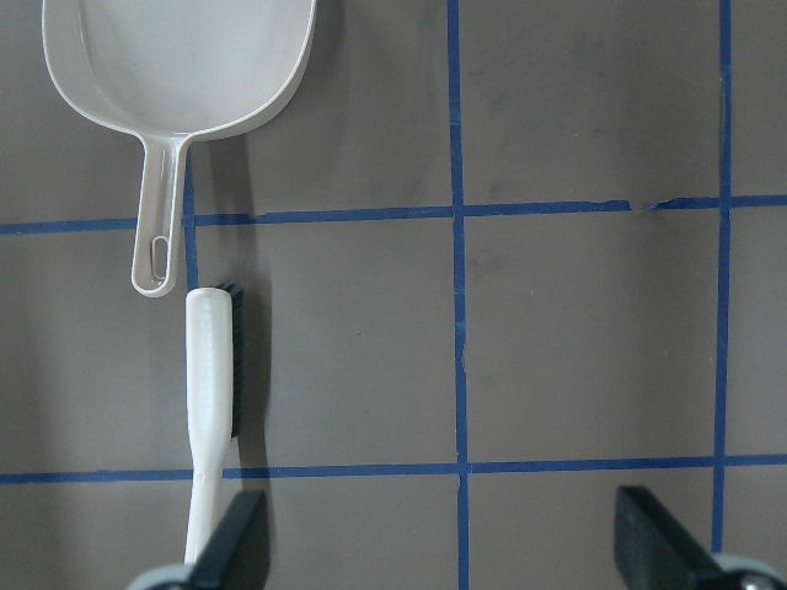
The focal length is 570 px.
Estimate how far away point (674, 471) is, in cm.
52.5
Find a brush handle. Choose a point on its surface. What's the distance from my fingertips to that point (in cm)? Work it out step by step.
Where the fingertips would meet: at (439, 504), depth ≈ 16.0 cm
Brush handle: at (209, 306), depth ≈ 46.9 cm
Forward = object depth - fingertip depth = 46.9 - 16.0 = 30.9 cm
Right of the fingertips ≈ -16.9 cm
Down from the fingertips ≈ -4.7 cm
Distance = √(forward² + right² + down²) = √(30.9² + (-16.9)² + (-4.7)²) = 35.5 cm
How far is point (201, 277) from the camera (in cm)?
52.0
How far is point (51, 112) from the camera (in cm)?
50.8
